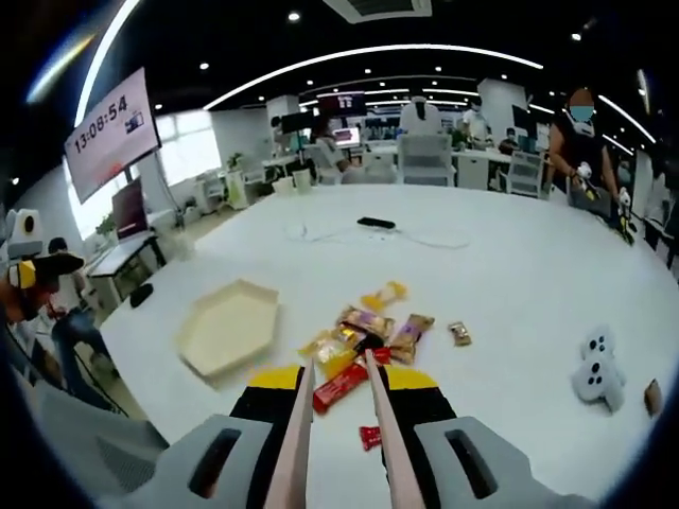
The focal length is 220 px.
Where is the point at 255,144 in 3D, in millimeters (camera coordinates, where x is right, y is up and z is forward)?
(-2420, 3255, 5214)

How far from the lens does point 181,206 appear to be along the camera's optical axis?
381.0 cm

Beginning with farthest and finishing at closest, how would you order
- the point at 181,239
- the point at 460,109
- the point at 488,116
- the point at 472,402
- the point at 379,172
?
1. the point at 460,109
2. the point at 488,116
3. the point at 379,172
4. the point at 181,239
5. the point at 472,402

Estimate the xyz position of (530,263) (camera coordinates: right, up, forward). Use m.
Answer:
(0.444, -0.001, 0.395)

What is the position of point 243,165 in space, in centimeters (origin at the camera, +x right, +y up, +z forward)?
(-175.9, 171.5, 341.7)

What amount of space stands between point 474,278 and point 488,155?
2870mm

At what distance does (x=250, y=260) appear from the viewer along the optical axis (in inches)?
22.25

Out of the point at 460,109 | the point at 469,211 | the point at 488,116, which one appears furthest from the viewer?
the point at 460,109

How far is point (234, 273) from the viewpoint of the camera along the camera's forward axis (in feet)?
1.701

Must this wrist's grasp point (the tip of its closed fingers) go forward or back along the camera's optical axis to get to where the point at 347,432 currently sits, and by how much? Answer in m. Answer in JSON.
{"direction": "forward", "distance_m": 0.073}

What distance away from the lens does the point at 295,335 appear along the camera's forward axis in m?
0.337

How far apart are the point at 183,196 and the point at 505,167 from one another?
5.748 m

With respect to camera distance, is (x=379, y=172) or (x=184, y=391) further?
(x=379, y=172)

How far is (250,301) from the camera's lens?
408 mm

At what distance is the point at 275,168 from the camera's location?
3.529 metres

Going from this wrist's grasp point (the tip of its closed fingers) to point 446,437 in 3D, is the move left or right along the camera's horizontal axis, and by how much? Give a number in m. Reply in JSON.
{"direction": "right", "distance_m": 0.022}

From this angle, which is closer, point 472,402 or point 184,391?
point 472,402

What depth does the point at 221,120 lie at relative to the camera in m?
4.137

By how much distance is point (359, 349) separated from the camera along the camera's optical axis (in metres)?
0.291

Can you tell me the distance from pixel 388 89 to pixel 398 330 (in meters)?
6.703

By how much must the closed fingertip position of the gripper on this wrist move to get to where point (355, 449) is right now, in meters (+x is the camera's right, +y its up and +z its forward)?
(0.002, -0.146, 0.054)

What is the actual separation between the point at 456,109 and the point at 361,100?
4.214 metres

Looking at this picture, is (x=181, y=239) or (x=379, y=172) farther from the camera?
(x=379, y=172)

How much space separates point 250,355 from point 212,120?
595.8cm

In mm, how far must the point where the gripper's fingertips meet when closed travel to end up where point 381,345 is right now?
185

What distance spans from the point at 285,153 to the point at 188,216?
2412 mm

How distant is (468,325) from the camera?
30.4cm
